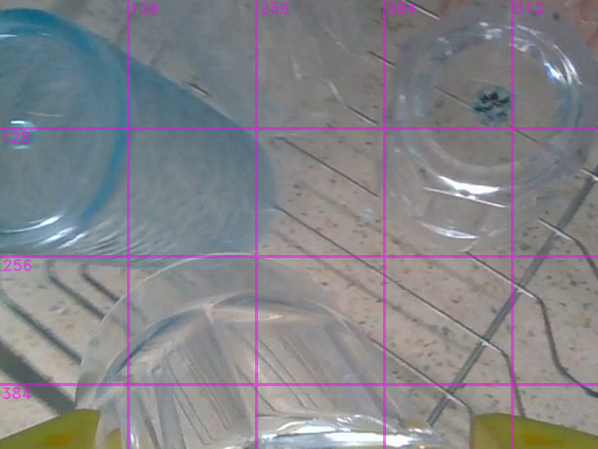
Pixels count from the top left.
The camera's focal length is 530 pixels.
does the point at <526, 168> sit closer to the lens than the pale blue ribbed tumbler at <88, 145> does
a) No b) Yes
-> a)
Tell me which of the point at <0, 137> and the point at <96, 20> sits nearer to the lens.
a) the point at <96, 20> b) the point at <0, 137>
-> b)
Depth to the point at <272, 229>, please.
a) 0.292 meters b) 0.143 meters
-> a)
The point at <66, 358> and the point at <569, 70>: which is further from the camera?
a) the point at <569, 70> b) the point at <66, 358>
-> b)
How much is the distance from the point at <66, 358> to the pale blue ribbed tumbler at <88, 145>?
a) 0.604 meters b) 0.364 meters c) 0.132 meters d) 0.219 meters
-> d)
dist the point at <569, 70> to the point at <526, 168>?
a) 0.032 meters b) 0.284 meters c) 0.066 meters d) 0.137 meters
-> a)
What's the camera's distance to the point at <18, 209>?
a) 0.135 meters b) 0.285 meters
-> a)
